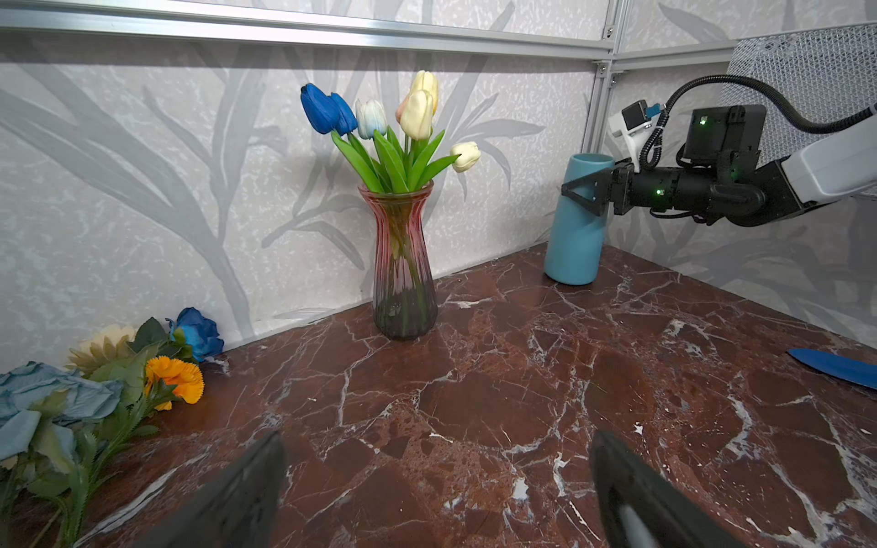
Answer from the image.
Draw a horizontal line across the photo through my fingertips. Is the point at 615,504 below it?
Yes.
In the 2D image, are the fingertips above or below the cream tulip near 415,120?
The fingertips appear below the cream tulip near 415,120 in the 2D image.
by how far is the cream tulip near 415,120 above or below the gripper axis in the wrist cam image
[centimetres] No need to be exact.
That's 8cm up, gripper frame.
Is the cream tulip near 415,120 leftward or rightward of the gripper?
left
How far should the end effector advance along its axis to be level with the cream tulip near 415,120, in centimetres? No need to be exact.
Approx. 28cm.
